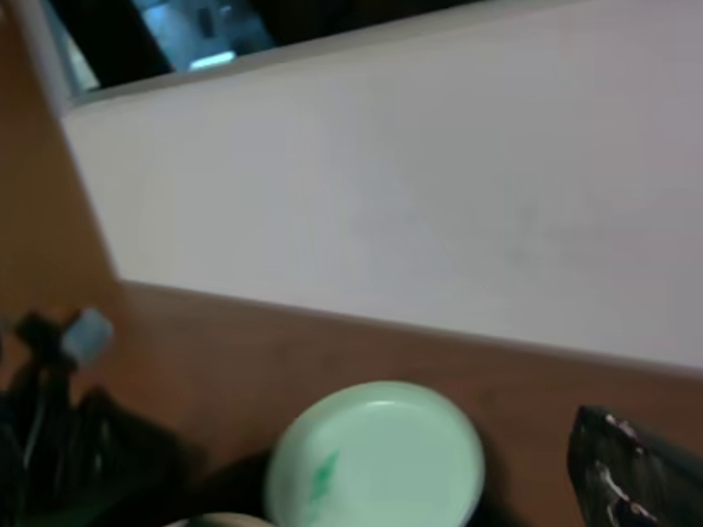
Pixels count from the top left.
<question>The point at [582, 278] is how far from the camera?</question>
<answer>Maybe 59.9cm.</answer>
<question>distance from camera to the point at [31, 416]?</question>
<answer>About 32.3cm from the camera.</answer>
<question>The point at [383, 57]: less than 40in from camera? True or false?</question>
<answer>True</answer>
